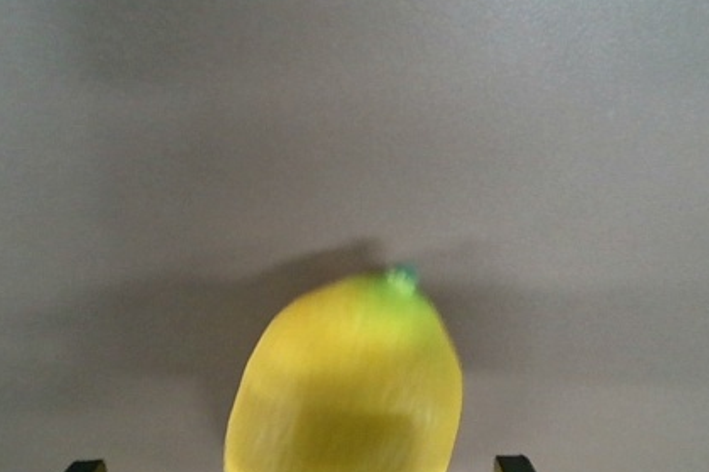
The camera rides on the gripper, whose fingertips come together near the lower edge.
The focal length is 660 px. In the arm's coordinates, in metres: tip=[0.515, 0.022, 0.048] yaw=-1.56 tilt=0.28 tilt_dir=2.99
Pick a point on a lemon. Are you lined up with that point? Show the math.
Lemon: pixel (347, 406)
Going straight down, the gripper lands at: (302, 466)
Offset right in the image ≈ 0.011 m
Offset up in the image ≈ 0.021 m
Image right, in the arm's axes = (cos(yaw), sin(yaw)) = (cos(-1.56), sin(-1.56)) = (0.011, -1.000)
Image up, in the arm's axes = (-sin(yaw), cos(yaw)) = (1.000, 0.011)
Move = offset right × image right + offset up × image up = 0.011 × (0.011, -1.000) + 0.021 × (1.000, 0.011) = (0.021, -0.011) m
Target = tip + move = (0.515, 0.022) + (0.021, -0.011) = (0.536, 0.011) m
Distance to move = √(0.021² + (-0.011)²) = 0.024 m
Lined up (within 0.02 m)? 0.024 ≥ 0.02, so no
